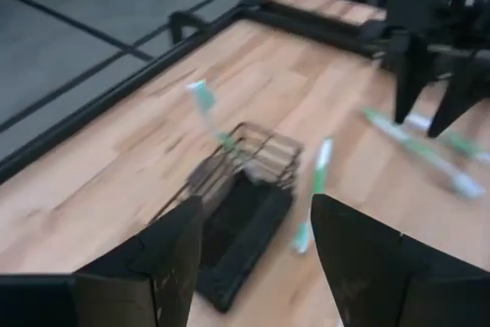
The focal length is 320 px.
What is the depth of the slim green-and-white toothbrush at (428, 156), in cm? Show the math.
Actual span ~ 17.7 cm
Opposite edges: (372, 110), (477, 196)
Apparent span = sqrt((477 - 372)**2 + (196 - 110)**2) = 136 px
Depth = focal length * actual span / apparent span = 320 * 17.7 / 136 = 41.6 cm
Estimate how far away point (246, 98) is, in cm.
52.4
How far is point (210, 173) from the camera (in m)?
0.304
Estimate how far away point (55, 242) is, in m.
0.373
